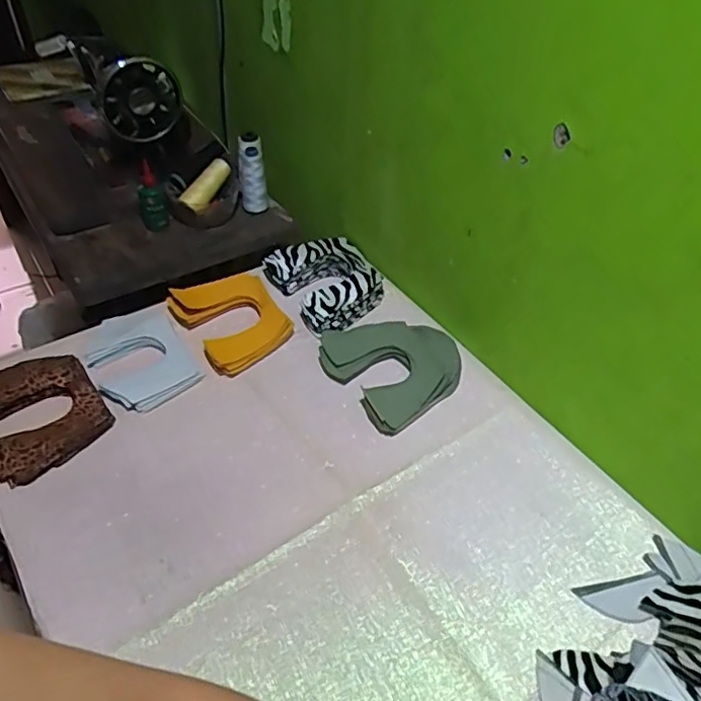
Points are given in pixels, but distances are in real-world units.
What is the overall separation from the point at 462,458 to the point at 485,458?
1.12 inches

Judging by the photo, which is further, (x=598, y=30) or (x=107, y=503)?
(x=107, y=503)

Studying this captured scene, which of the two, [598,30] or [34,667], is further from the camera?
[598,30]

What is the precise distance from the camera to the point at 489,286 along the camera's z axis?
0.797 metres

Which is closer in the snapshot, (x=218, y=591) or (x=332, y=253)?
(x=218, y=591)

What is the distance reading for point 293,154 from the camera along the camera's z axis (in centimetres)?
109.2

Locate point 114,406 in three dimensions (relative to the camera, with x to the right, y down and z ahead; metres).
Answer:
(-0.298, 0.071, 0.764)

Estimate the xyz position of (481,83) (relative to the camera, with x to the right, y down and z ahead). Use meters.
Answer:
(0.145, -0.295, 0.666)

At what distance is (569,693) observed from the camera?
1.795 ft

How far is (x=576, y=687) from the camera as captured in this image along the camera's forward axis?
550 mm

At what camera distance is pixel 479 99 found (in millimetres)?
677

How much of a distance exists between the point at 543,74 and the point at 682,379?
33.7cm

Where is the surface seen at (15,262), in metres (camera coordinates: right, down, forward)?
(-1.210, -0.317, 2.184)

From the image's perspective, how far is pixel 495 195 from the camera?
71.8 cm

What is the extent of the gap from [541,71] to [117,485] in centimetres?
62.8

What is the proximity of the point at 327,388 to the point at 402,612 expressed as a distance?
302 mm

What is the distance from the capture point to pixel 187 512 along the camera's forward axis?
672 mm

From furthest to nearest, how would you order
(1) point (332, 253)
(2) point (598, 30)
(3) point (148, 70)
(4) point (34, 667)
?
(3) point (148, 70), (1) point (332, 253), (2) point (598, 30), (4) point (34, 667)

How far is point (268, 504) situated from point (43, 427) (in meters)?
0.287

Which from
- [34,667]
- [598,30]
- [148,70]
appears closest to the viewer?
[34,667]

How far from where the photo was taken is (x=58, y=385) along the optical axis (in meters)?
0.764

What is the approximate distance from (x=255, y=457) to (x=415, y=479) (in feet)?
0.628

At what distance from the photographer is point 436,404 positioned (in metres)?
0.783
